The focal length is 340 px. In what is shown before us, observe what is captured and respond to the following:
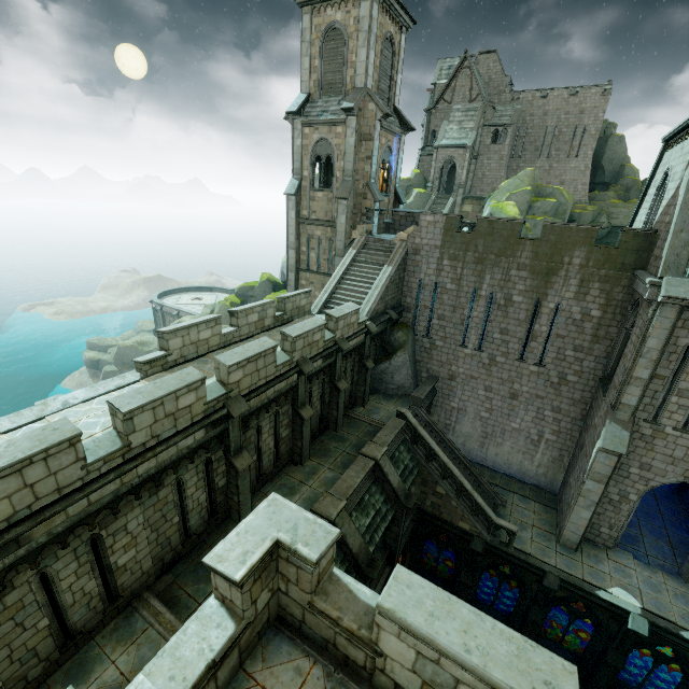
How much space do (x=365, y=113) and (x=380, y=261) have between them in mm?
9117

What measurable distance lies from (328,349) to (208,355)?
4.83m

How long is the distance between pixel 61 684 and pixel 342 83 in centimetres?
2823

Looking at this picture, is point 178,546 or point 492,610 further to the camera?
point 492,610

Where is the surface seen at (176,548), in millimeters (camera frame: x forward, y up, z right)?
(10422, -6172, -5097)

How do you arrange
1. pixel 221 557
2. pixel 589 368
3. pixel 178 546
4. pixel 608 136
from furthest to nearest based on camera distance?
pixel 608 136, pixel 589 368, pixel 178 546, pixel 221 557

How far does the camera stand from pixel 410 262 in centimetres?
2102

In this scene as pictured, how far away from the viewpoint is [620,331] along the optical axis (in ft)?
53.9

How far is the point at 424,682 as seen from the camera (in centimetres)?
396

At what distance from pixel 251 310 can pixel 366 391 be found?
7877 mm

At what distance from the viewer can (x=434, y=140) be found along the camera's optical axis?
170 feet

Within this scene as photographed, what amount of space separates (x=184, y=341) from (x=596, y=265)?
1867 centimetres

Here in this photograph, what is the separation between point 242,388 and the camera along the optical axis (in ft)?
35.6

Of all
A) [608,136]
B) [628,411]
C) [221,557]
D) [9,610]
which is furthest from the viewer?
[608,136]

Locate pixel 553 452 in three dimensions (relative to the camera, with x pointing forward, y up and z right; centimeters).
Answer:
(1952, -613, 1186)

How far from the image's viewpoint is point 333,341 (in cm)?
1519

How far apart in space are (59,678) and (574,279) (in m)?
22.9

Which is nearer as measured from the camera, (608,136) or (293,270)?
(293,270)

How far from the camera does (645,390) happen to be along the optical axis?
13.8 meters

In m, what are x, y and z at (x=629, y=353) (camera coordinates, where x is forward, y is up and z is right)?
(14.16, -0.38, 11.71)

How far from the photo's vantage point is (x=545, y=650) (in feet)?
12.2

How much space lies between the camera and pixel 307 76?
2219 cm

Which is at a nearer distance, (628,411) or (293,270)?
(628,411)
